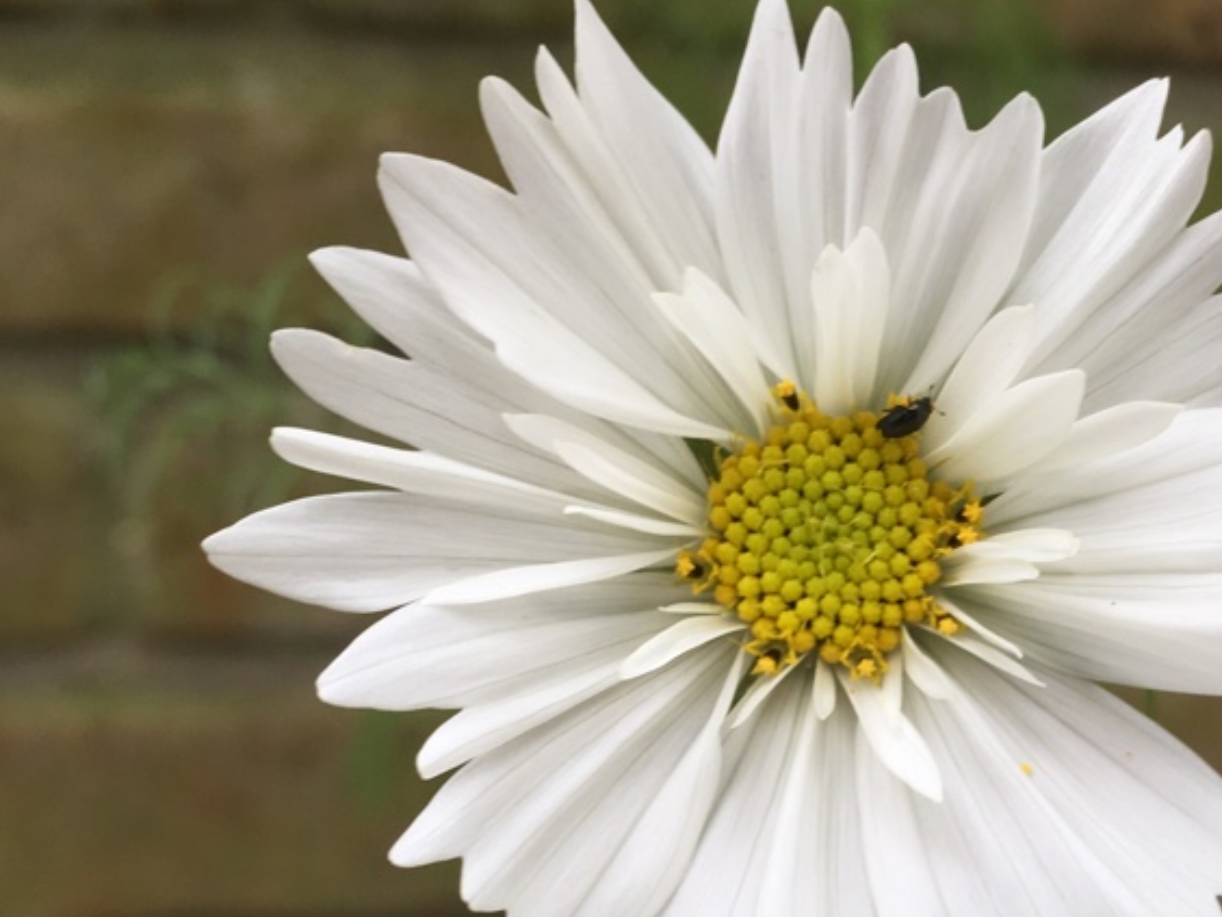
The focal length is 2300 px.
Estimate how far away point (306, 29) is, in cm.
19.2
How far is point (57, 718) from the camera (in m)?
0.197
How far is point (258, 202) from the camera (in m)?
0.193
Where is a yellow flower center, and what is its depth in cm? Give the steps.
Location: (830, 538)
Endpoints: (744, 621), (921, 423)
Apparent size = √((921 − 744)² + (621 − 423)²) = 266 px
True size ≈ 1.7 cm
Depth = focal length × true size ÷ apparent size = 2300 × 1.7 ÷ 266 = 14.7 cm
